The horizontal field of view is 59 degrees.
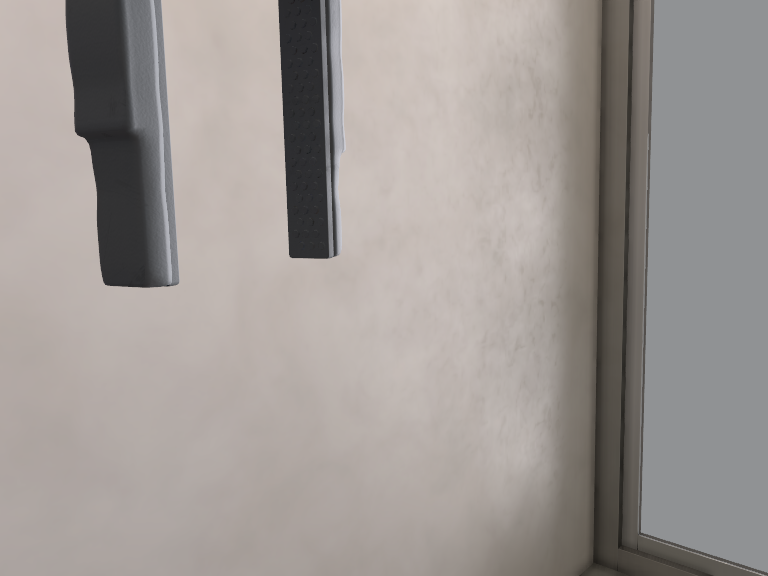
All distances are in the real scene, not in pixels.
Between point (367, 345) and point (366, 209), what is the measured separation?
0.683ft

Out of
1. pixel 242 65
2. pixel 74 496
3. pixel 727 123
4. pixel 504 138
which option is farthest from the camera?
pixel 727 123

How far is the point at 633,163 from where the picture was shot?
1.539m

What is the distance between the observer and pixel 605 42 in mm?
1531

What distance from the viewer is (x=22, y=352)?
671 millimetres

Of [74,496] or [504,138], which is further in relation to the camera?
[504,138]

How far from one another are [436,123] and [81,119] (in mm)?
1002

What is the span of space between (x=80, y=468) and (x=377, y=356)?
467mm

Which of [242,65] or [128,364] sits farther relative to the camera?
[242,65]

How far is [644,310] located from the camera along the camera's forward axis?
1.567m

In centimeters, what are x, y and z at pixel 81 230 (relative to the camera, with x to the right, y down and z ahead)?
(-31.7, -6.0, 70.6)

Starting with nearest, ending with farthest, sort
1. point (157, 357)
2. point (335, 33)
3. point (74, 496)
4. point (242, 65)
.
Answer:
1. point (335, 33)
2. point (74, 496)
3. point (157, 357)
4. point (242, 65)

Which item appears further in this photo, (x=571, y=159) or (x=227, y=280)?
(x=571, y=159)

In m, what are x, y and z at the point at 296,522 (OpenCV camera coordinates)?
(-0.124, 0.333, 0.955)

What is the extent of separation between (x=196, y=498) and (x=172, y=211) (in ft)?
2.432

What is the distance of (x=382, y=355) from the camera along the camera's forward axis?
106.4 centimetres

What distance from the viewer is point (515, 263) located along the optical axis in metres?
1.332

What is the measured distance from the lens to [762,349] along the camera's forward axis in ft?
4.648

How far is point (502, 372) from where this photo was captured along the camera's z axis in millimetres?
1325

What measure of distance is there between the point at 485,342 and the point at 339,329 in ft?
1.264

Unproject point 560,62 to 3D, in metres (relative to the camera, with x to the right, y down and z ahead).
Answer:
(0.368, -0.471, 1.406)

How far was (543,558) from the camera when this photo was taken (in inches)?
59.22

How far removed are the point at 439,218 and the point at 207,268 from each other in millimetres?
459
